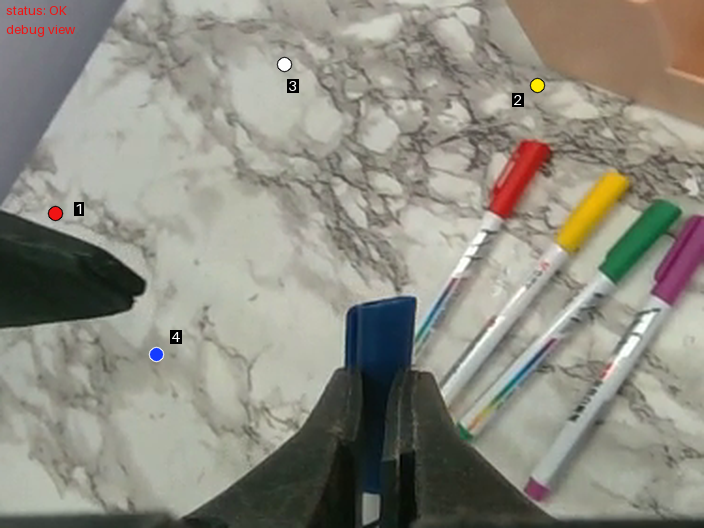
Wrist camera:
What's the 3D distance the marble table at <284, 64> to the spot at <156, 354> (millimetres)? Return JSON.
{"answer_mm": 196}
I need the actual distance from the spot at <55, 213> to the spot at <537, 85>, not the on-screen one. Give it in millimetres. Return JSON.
{"answer_mm": 364}
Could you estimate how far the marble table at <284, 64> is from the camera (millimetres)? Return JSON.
{"answer_mm": 476}
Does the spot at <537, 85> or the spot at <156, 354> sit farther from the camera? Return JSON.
{"answer": "spot at <156, 354>"}
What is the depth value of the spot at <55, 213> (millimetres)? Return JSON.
{"answer_mm": 557}
